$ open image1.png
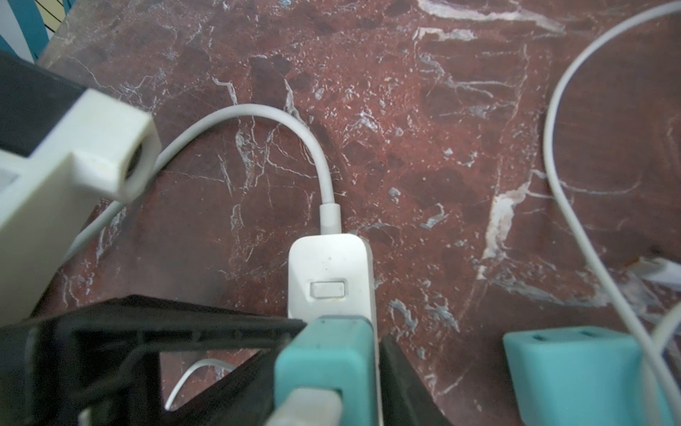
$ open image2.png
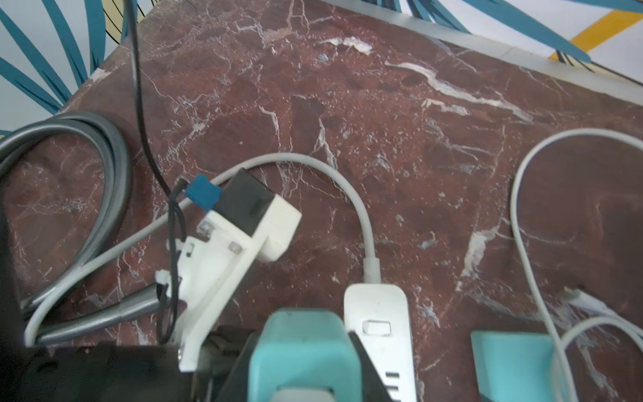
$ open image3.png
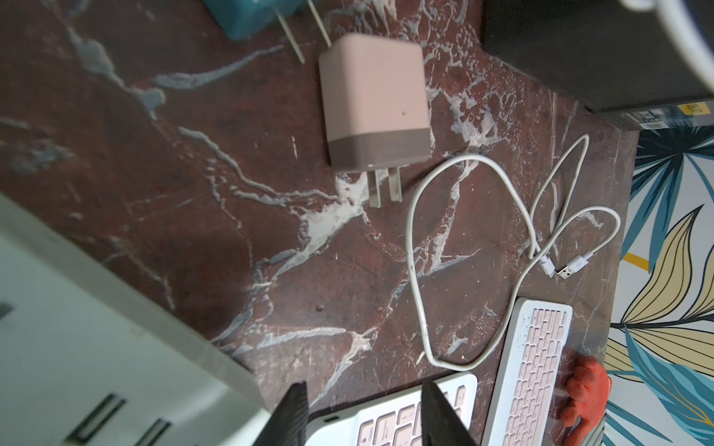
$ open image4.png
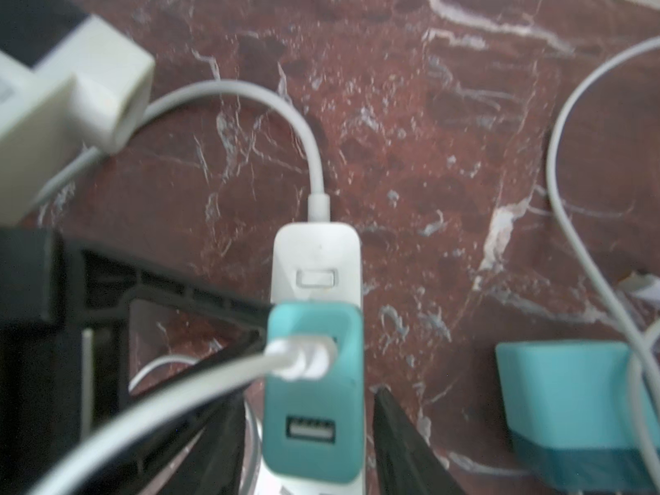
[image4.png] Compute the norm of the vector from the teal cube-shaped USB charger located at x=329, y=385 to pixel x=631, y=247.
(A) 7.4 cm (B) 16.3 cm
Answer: B
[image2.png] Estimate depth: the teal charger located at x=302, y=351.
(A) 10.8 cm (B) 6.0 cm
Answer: B
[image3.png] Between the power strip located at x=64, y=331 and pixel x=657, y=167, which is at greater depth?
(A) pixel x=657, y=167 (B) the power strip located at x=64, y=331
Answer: A
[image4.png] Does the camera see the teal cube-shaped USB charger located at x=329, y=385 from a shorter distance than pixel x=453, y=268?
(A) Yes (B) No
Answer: A
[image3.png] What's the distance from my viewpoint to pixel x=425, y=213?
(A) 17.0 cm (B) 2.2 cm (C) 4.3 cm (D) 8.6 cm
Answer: A
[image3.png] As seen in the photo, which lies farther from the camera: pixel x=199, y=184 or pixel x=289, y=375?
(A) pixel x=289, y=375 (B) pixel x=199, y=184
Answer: A
